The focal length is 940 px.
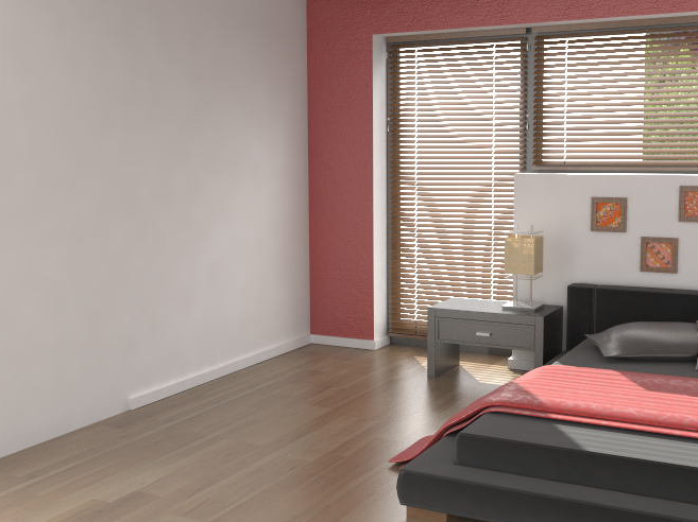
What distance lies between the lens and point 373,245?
632 centimetres

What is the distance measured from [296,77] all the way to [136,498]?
339 cm

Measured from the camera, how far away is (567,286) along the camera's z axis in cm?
544

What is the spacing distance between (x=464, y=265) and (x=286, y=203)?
125cm

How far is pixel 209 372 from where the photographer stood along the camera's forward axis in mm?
5561

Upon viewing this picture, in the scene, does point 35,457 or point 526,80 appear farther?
point 526,80

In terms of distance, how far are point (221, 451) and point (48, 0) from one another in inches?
87.8

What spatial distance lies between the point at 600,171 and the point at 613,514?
3033 mm

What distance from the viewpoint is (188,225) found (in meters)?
5.34

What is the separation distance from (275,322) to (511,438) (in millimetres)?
2958

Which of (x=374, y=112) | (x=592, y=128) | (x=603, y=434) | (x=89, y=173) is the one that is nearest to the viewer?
(x=603, y=434)

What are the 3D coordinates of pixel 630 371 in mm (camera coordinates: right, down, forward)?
(1288, 507, 4347)

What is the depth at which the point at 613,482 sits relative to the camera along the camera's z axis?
130 inches

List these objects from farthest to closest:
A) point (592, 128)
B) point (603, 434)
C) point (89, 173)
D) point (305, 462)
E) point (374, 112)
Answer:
1. point (374, 112)
2. point (592, 128)
3. point (89, 173)
4. point (305, 462)
5. point (603, 434)

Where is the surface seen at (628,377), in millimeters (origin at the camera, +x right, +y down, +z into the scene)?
(1246, 519, 4239)

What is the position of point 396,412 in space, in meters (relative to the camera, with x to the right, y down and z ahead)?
(0.25, 0.79, 4.92)

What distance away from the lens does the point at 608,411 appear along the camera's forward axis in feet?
12.0

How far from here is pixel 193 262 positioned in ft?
17.7

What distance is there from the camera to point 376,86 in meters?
6.24

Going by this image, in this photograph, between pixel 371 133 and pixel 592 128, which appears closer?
pixel 592 128

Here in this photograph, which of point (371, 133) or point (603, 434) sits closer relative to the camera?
point (603, 434)

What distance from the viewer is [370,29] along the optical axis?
6149 mm

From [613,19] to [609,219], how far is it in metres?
1.18
